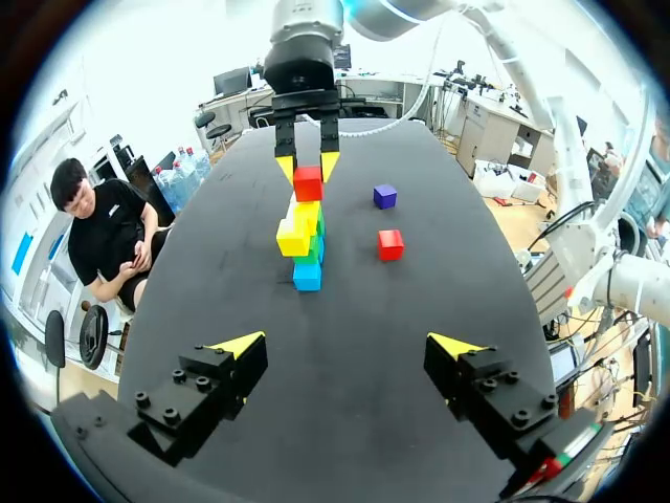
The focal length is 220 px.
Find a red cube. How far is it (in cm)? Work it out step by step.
Pixel: (389, 240)
Opposite edges: (391, 230), (391, 260)
Size in the image = 260 - 230 = 30 px
Actual size ≈ 4.3 cm
Distance = focal length * actual size / size in the image = 220 * 4.3 / 30 = 31.5 cm
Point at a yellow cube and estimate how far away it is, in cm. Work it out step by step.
Pixel: (291, 233)
Opposite edges: (293, 219), (293, 256)
Size in the image = 256 - 219 = 37 px
Actual size ≈ 4.1 cm
Distance = focal length * actual size / size in the image = 220 * 4.1 / 37 = 24.4 cm
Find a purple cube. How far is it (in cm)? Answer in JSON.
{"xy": [384, 193], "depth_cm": 36.0}
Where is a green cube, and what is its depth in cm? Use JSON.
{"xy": [312, 256], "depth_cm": 26.3}
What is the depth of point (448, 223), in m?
0.355
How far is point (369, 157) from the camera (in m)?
0.502
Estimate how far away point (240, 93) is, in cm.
189.1
